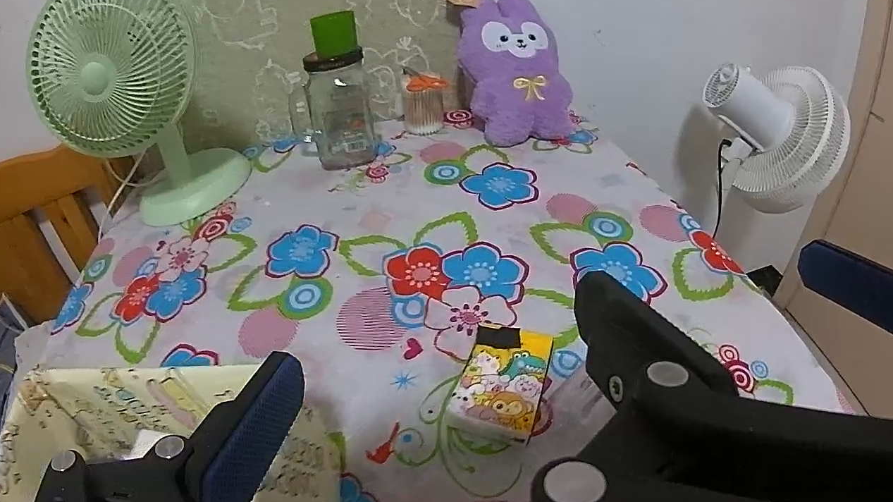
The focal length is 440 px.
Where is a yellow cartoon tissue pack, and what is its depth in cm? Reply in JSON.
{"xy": [501, 395], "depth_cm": 24.1}
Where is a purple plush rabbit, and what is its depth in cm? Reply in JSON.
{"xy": [515, 74], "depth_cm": 51.7}
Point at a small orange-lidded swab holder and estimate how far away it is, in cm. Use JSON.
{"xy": [425, 106], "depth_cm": 56.1}
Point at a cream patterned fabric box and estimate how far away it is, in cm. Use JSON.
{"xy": [138, 419], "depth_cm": 17.4}
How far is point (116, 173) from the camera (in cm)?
50.7
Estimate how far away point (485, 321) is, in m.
0.32
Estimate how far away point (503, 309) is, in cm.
32.7
